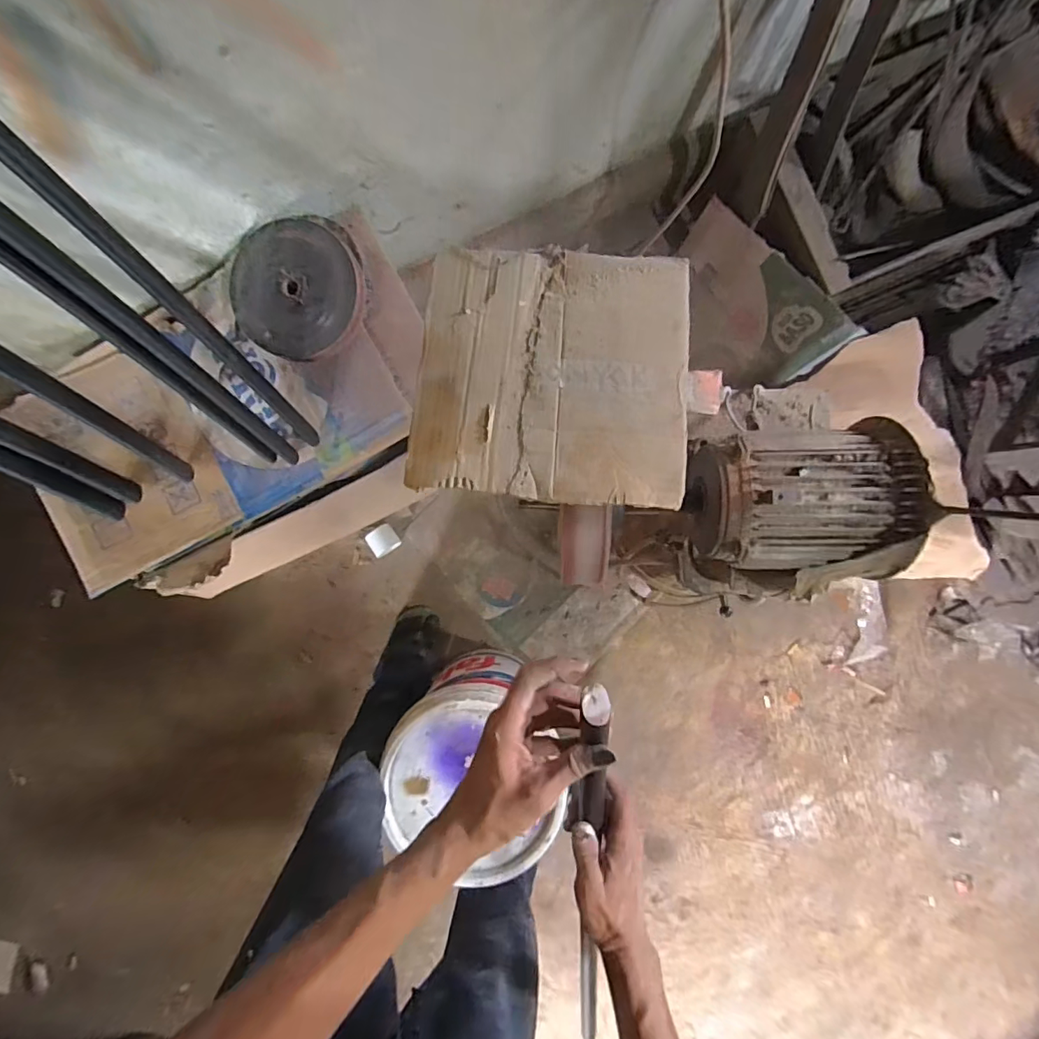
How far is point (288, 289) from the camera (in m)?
0.69
